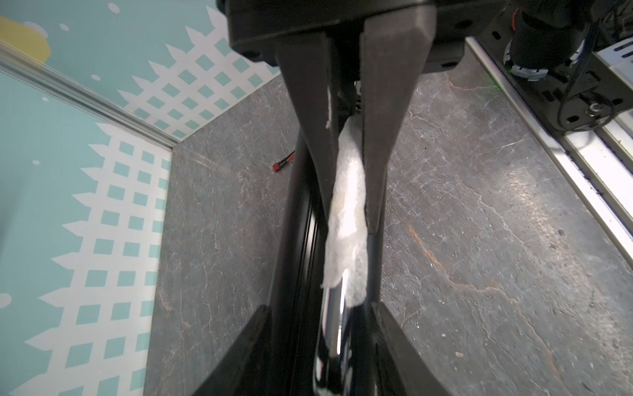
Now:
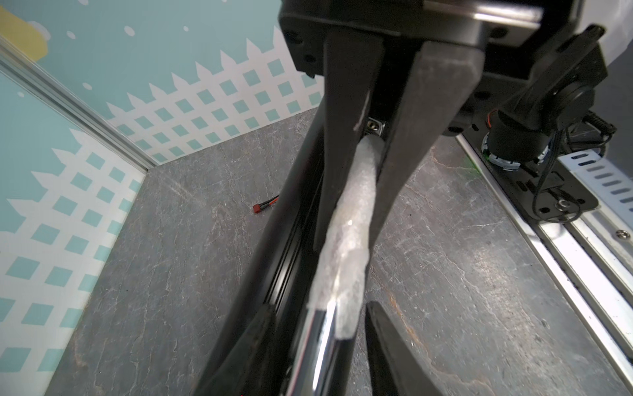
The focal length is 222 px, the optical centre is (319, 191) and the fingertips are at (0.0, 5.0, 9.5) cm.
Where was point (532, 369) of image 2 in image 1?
[545, 272]
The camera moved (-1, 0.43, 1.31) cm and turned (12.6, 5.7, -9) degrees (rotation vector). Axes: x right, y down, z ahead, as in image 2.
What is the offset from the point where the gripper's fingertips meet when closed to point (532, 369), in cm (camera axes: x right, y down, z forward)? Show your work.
Match in image 1: (545, 272)
Lens distortion: small
With the camera's turn undone = (545, 272) rotated by (-12.6, -5.7, 9) degrees = (509, 358)
Disparity in x = 509 - 532 = -23 px
Pixels from centre = 509 - 319 = 190 px
Depth = (focal length × move right - pixels from centre × move ahead) / disparity = (222 × (-1) - 190 × 1.31) / (-23) = (-222 - 248.9) / (-23) = -470.9 / (-23) = 20.5 cm
Right of the camera ≈ 19.7 cm
Down from the camera ≈ 15.4 cm
From the fingertips = (right, down, depth) - fingertips = (19.7, 15.4, 20.5) - (0.0, 5.0, 9.5) = (19.7, 10.4, 11.0) cm
Would the fingertips close on that exact spot? no
